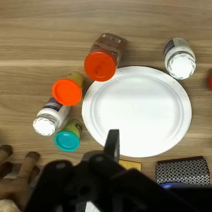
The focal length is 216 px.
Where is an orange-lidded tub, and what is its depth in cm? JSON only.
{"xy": [67, 90], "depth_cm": 37.8}
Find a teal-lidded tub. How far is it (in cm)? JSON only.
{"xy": [68, 137], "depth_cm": 43.3}
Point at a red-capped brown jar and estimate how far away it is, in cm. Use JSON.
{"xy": [107, 56], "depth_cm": 28.8}
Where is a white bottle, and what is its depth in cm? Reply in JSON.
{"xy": [53, 116], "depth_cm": 38.6}
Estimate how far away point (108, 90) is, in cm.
42.7
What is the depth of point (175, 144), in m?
0.47
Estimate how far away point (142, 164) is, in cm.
53.3
